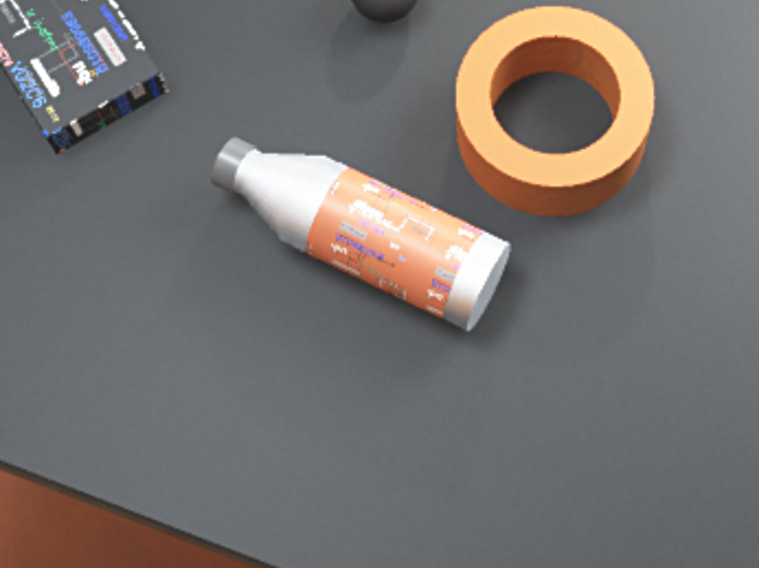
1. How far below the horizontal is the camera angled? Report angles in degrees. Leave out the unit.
71
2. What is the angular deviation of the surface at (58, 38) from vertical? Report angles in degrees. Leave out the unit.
90
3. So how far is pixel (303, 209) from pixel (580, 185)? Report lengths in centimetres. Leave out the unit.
15.5
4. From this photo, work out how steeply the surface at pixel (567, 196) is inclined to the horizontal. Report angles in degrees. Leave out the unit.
89
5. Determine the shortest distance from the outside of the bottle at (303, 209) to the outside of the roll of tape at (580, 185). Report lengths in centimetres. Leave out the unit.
3.1
